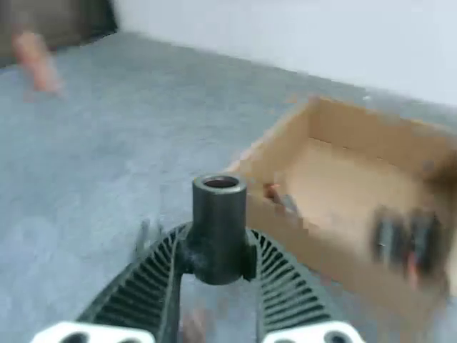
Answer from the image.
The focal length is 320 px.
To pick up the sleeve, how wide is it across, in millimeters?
18 mm
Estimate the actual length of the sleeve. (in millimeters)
38 mm, roughly.
